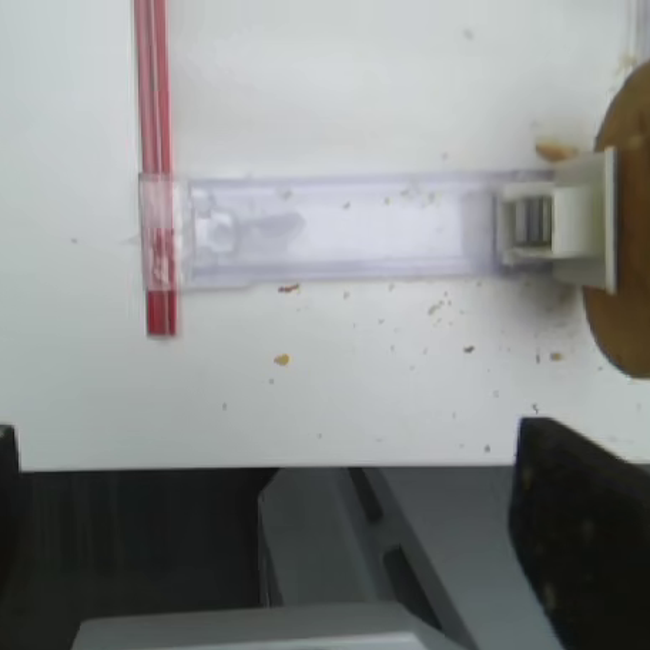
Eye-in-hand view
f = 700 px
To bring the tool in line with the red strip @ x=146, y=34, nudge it left.
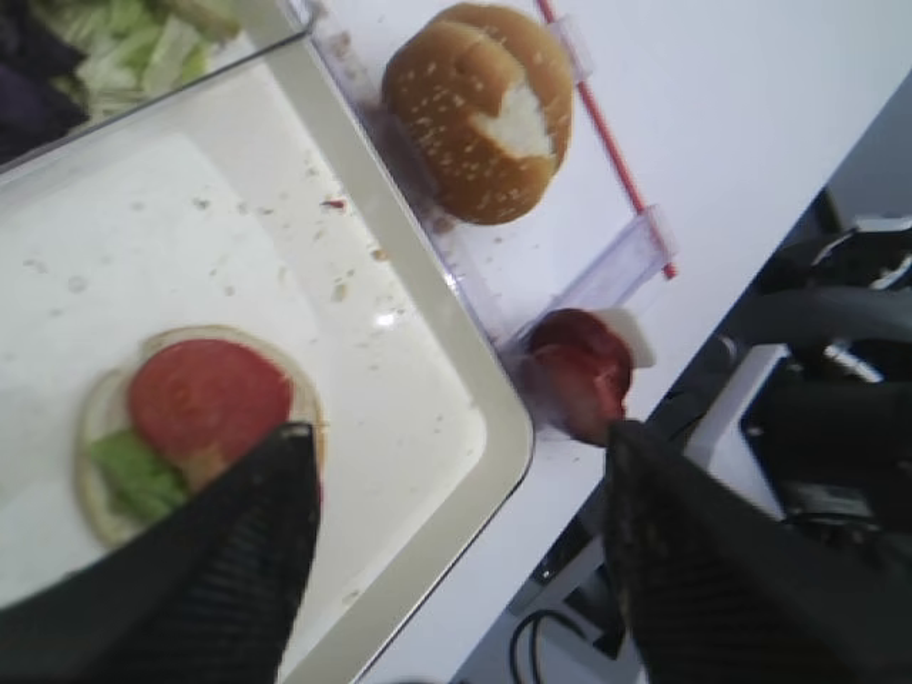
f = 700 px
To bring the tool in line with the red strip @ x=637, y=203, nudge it right.
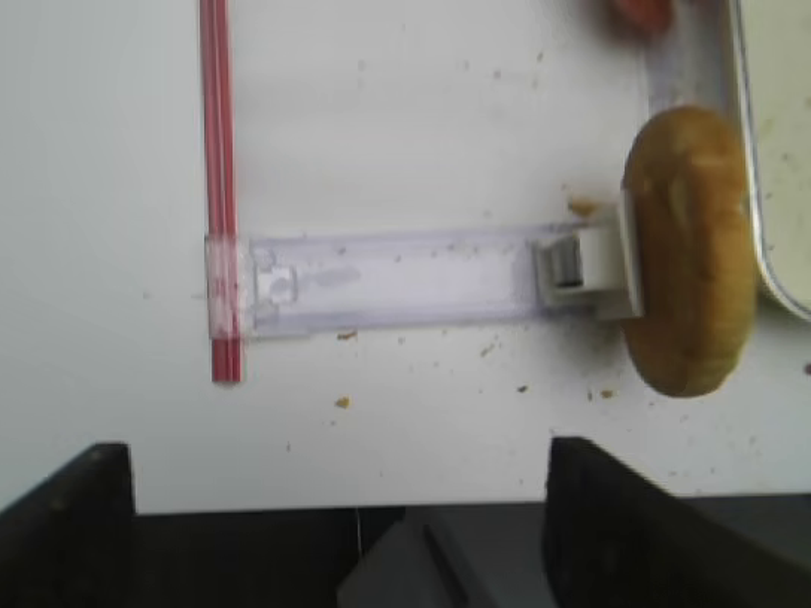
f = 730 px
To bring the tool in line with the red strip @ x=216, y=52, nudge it left.
